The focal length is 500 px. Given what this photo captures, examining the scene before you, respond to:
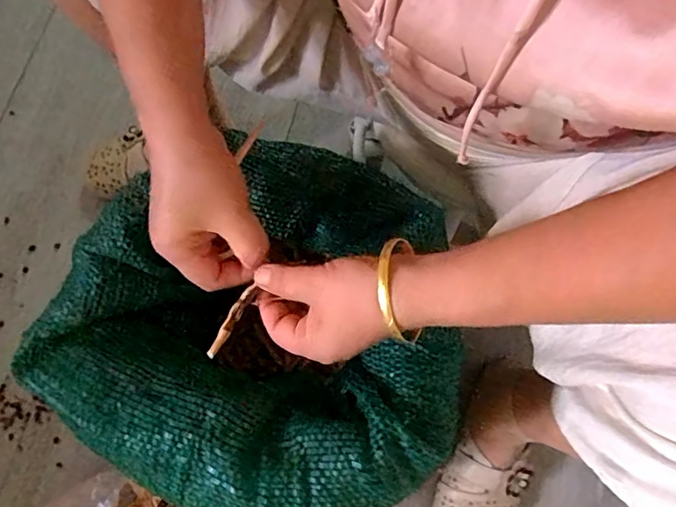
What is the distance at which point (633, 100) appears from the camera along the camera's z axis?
186mm

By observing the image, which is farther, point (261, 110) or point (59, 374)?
point (261, 110)

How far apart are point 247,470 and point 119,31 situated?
271 millimetres

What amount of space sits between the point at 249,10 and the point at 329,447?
0.321m

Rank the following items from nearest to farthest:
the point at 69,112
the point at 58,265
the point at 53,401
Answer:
the point at 53,401
the point at 58,265
the point at 69,112

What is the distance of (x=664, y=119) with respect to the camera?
0.182 meters

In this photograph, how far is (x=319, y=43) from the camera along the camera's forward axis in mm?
418

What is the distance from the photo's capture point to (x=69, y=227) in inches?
26.65

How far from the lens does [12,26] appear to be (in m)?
0.778

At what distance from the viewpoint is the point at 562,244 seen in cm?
26.6

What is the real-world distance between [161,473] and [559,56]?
0.321m

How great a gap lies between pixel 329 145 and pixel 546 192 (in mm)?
400

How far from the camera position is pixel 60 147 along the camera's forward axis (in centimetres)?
71.7

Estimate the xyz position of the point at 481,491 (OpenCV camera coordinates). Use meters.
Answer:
(0.159, 0.266, 0.539)

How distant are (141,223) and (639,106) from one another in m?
0.314

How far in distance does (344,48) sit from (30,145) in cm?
54.0

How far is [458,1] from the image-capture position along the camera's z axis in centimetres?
21.5

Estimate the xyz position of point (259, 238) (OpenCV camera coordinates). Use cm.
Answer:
(-5.0, -0.8, 31.5)

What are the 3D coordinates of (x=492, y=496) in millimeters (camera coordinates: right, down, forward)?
(170, 270, 535)

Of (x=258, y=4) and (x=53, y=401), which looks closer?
(x=53, y=401)

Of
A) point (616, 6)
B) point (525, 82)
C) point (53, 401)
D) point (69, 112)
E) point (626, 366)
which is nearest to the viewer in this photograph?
point (616, 6)

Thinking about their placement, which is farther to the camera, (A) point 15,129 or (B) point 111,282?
(A) point 15,129

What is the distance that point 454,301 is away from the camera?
267 mm
